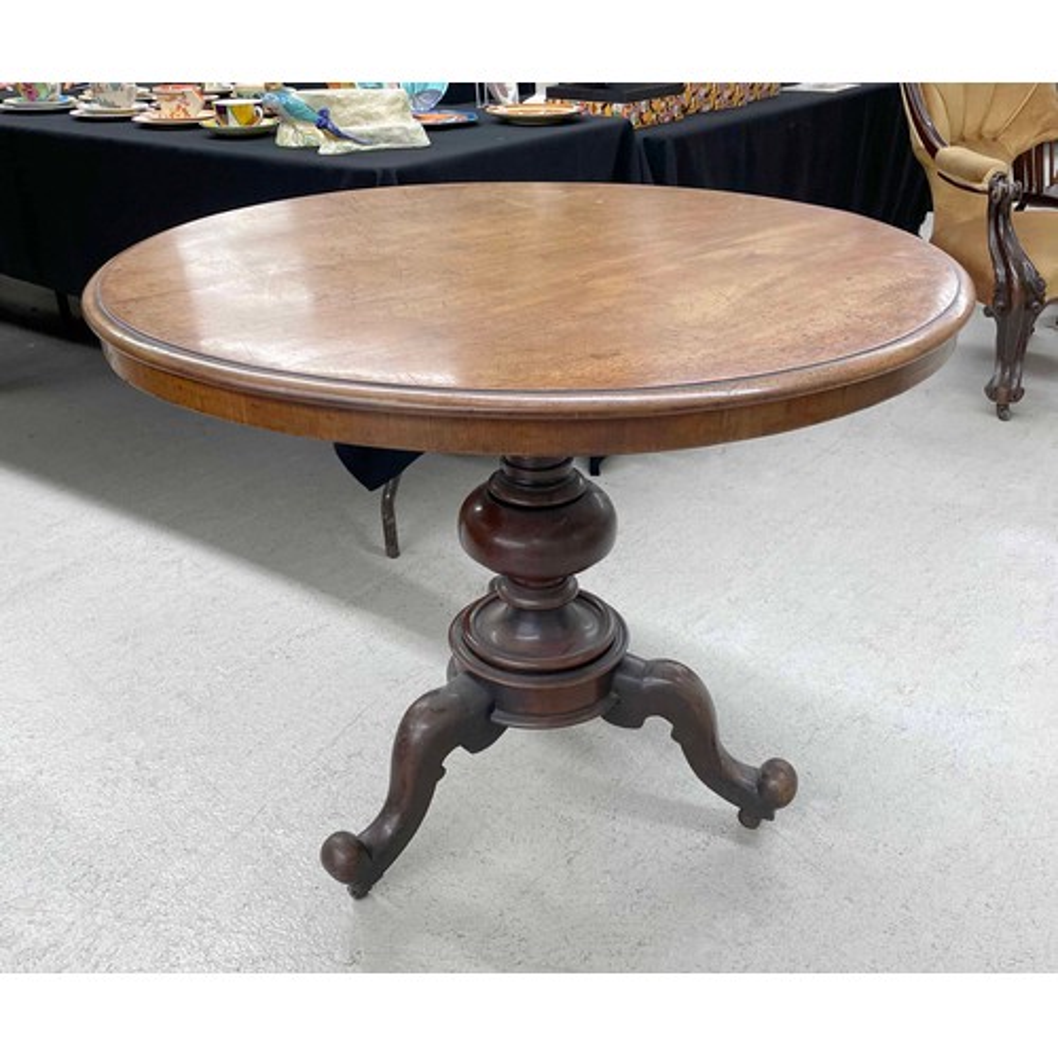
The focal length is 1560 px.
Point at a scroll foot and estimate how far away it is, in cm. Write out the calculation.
Pixel: (413, 779)
Edge pixels: (345, 883), (477, 682)
Size in the image = √((477 - 345)² + (883 - 682)²) = 240 px
Actual size ≈ 33.7 cm
Depth = focal length · actual size / size in the image = 1560 · 33.7 / 240 = 219.1 cm
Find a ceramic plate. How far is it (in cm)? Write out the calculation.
Pixel: (534, 113)
Edge pixels: (485, 111), (578, 113)
Size in the image = √((578 - 485)² + (113 - 111)²) = 93 px
Actual size ≈ 19.4 cm
Depth = focal length · actual size / size in the image = 1560 · 19.4 / 93 = 325.4 cm
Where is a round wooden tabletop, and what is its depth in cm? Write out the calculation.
Pixel: (527, 318)
Edge pixels: (89, 318), (972, 305)
Size in the image = √((972 - 89)² + (318 - 305)²) = 883 px
Actual size ≈ 107.4 cm
Depth = focal length · actual size / size in the image = 1560 · 107.4 / 883 = 189.7 cm
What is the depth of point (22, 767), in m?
2.435
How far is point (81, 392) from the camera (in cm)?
380.3
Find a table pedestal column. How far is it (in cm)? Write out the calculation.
Pixel: (542, 665)
Edge pixels: (365, 894), (614, 517)
Size in the image = √((614 - 365)² + (894 - 517)²) = 452 px
Actual size ≈ 63.4 cm
Depth = focal length · actual size / size in the image = 1560 · 63.4 / 452 = 218.8 cm
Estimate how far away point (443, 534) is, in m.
3.042
